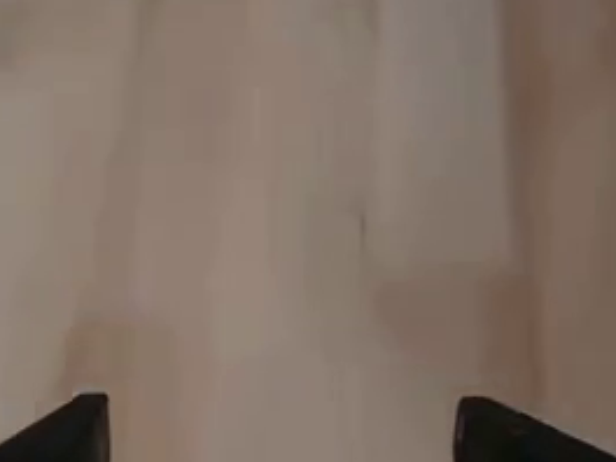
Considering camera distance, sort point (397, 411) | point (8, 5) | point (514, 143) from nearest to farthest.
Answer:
point (397, 411) → point (514, 143) → point (8, 5)

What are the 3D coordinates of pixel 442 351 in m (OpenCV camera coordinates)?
(0.039, 0.036, 0.225)

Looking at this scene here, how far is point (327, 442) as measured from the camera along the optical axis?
0.692 ft

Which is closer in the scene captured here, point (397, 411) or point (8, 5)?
point (397, 411)

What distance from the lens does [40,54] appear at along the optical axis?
0.973 ft

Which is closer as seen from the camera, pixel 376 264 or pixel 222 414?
pixel 222 414

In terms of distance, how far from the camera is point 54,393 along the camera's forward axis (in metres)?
0.221

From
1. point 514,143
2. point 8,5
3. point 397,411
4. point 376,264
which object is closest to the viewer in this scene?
point 397,411

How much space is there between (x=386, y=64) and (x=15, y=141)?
0.139m

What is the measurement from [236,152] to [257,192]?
19 millimetres

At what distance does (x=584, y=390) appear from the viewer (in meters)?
0.217

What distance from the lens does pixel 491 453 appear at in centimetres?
9.6

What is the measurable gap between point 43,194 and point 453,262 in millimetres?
142

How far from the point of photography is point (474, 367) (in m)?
0.222

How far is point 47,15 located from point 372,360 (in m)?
0.197

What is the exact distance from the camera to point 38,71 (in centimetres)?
29.2

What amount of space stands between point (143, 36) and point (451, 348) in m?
0.170

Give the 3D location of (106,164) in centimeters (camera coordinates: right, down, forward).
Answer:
(-7.2, -2.4, 26.7)

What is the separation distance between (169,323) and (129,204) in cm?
4.9

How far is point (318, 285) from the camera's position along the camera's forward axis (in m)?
0.238

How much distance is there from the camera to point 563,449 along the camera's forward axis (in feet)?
0.292

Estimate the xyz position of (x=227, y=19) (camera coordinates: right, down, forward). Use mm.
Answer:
(-32, -81, 301)
